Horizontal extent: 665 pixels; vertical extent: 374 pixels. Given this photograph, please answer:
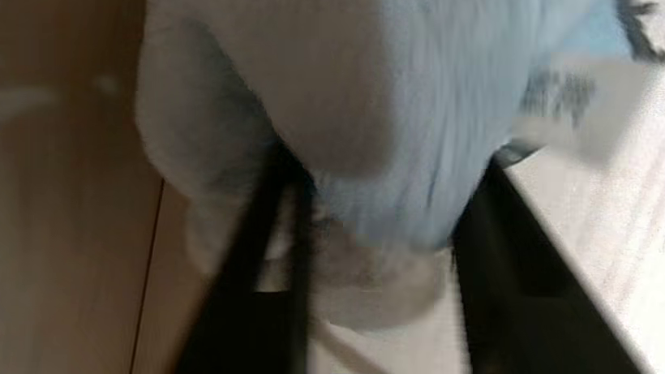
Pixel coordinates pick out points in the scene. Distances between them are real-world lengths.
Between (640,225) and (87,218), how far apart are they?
19.2 cm

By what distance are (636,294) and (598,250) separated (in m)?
0.02

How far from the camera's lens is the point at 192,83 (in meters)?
0.11

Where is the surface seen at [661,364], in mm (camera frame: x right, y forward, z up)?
(129, 208, -69)

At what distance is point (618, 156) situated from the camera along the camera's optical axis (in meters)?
0.19

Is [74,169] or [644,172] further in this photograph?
[644,172]

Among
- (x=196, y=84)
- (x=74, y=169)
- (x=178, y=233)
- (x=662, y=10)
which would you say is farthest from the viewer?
(x=178, y=233)

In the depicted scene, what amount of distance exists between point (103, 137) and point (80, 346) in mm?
72

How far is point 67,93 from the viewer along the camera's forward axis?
129 mm

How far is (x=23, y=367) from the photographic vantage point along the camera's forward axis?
14.2 cm

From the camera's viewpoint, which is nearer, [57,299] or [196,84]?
[196,84]

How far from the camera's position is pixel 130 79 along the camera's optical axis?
163 millimetres

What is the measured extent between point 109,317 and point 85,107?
0.09m

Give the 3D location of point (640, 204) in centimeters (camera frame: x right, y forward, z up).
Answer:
(11.4, 19.5, -0.6)

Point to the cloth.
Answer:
(395,19)

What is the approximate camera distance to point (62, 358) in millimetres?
163

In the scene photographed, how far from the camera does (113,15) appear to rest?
0.14m

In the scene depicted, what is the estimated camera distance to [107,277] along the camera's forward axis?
0.597 feet
